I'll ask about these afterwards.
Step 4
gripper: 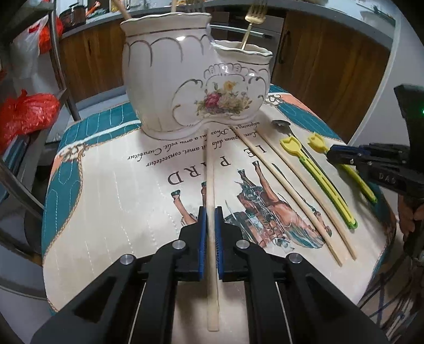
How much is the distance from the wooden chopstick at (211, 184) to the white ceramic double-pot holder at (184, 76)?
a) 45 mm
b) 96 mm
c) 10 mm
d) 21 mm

b) 96 mm

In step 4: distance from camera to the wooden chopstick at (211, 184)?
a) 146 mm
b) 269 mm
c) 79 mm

a) 146 mm

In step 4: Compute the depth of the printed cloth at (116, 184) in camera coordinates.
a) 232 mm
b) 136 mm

b) 136 mm

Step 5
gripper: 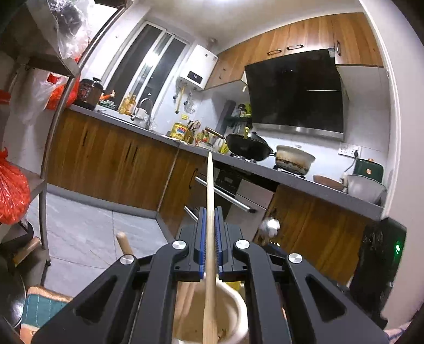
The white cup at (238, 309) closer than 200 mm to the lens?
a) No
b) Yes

b) Yes

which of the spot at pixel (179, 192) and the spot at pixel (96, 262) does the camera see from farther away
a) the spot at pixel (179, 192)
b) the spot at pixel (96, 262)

a) the spot at pixel (179, 192)

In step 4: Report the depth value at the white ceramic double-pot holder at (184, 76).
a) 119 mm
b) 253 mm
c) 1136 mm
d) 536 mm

a) 119 mm

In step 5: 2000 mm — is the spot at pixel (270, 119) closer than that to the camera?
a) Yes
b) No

a) Yes

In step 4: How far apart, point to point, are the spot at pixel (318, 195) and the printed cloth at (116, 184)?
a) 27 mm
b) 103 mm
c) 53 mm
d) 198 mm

d) 198 mm

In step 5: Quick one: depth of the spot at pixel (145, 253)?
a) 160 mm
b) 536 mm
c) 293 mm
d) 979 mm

d) 979 mm

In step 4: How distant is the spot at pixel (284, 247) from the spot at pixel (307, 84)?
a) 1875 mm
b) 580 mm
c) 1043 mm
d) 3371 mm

b) 580 mm

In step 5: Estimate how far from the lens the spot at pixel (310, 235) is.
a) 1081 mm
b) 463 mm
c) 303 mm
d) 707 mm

b) 463 mm

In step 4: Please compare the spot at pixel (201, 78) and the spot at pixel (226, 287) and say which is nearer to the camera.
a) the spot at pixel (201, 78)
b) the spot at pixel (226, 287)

b) the spot at pixel (226, 287)

